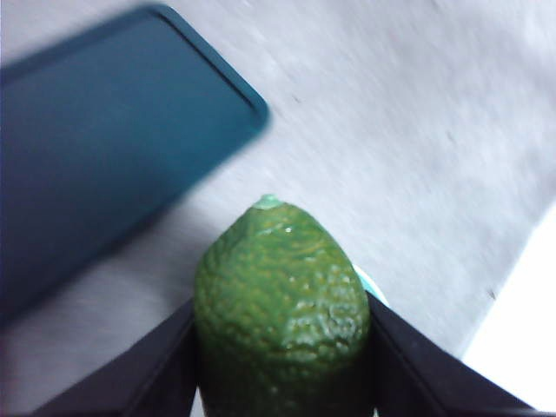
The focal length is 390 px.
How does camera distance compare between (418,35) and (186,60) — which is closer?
(186,60)

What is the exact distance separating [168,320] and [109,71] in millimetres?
278

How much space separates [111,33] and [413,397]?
35.6 cm

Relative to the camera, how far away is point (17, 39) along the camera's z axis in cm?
30.7

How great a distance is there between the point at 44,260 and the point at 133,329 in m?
0.071

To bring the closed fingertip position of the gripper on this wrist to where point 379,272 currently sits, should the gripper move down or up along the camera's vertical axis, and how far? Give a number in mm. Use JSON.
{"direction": "down", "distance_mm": 22}

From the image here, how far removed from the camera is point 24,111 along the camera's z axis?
0.285 meters

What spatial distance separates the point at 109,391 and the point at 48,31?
0.340 metres

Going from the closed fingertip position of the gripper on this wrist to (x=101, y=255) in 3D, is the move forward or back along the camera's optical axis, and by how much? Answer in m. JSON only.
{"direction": "forward", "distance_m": 0.141}

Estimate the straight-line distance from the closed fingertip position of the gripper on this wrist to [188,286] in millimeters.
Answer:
168

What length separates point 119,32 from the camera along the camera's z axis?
13.15 inches

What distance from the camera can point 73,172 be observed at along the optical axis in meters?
0.279

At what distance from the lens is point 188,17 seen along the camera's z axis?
0.365 metres

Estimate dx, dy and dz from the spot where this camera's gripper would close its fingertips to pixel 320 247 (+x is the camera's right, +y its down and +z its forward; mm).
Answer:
(9, -19, -18)

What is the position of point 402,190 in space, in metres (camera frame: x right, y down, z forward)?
(0.109, -0.017, 0.364)

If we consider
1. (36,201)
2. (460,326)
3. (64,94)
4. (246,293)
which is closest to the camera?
(246,293)

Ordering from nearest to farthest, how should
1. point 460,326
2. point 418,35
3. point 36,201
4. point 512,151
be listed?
point 36,201
point 460,326
point 512,151
point 418,35

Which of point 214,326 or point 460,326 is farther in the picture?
point 460,326

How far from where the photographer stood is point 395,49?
43.6cm

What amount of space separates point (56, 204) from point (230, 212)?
118 mm

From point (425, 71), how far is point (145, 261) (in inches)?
13.92

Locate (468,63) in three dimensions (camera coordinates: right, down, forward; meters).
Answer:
(0.216, -0.171, 0.466)

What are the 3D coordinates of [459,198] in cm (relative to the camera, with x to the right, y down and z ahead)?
(16.8, -1.0, 38.0)

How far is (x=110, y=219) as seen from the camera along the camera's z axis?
0.274 m

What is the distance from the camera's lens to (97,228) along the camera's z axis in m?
0.269

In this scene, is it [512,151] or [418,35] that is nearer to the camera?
[512,151]

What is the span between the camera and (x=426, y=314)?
0.321 meters
